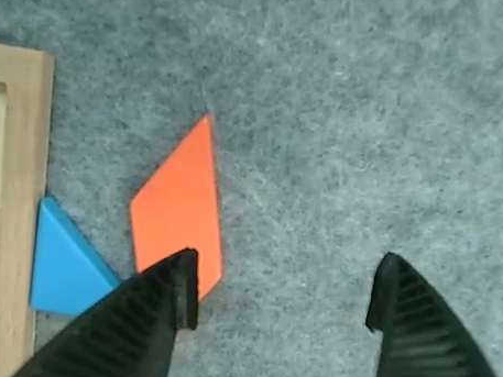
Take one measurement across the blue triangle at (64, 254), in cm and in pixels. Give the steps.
Real span ≈ 2.0 cm
Opposite edges: (32, 280), (85, 238)
Apparent span = √((85 − 32)² + (280 − 238)²) = 68 px
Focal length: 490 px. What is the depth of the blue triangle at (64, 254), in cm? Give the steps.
Depth = focal length × real span ÷ apparent span = 490 × 2.0 ÷ 68 = 14.4 cm
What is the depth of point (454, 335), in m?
0.093
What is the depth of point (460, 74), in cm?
14.7
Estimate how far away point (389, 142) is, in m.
0.151
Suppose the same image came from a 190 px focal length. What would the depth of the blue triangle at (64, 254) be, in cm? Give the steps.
Depth = focal length × real span ÷ apparent span = 190 × 2.0 ÷ 68 = 5.6 cm
